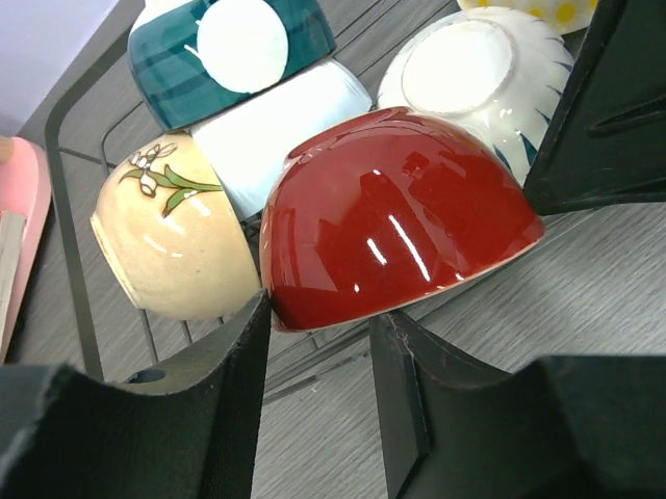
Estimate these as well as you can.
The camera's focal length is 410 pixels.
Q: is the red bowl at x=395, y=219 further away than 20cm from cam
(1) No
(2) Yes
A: 1
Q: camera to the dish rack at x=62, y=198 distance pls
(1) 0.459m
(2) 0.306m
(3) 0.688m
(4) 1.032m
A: 1
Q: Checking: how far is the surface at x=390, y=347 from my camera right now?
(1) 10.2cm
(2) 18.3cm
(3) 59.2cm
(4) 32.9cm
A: 1
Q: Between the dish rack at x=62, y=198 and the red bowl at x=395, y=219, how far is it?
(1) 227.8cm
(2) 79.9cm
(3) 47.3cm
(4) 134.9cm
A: 3
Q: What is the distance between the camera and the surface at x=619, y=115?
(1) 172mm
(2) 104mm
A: 2
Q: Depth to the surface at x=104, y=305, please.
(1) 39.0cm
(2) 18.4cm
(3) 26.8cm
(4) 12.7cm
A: 1
